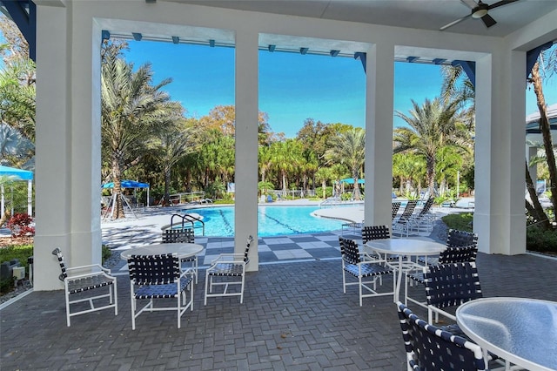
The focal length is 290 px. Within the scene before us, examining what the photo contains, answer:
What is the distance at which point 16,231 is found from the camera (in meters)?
7.94

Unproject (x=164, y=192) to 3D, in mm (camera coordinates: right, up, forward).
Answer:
(-8146, -468, 20938)

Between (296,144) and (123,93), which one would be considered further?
(296,144)

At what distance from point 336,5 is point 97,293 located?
20.0ft

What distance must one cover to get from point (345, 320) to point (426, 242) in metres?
1.88

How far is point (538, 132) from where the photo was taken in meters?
10.1

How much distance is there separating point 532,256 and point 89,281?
835 cm

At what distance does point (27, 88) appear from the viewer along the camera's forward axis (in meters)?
11.4

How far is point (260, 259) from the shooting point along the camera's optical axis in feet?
20.6

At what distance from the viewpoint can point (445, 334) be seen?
133 cm

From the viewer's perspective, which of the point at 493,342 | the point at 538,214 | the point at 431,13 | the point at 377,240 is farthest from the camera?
the point at 538,214

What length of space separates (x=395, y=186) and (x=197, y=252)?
107 ft

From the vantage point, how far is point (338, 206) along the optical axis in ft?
67.9

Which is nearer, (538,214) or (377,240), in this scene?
(377,240)

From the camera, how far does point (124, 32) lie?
550 centimetres

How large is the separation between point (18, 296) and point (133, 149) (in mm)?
11675

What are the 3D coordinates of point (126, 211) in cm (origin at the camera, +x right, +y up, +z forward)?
(-864, -146, 1661)

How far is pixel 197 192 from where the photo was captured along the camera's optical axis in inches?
941

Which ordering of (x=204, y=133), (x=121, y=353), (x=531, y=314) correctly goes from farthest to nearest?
(x=204, y=133)
(x=121, y=353)
(x=531, y=314)

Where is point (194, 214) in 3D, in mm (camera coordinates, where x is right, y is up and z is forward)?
(-4349, -1510, 15117)

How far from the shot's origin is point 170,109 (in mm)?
14484

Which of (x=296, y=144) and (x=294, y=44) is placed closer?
(x=294, y=44)

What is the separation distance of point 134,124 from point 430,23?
12.6m
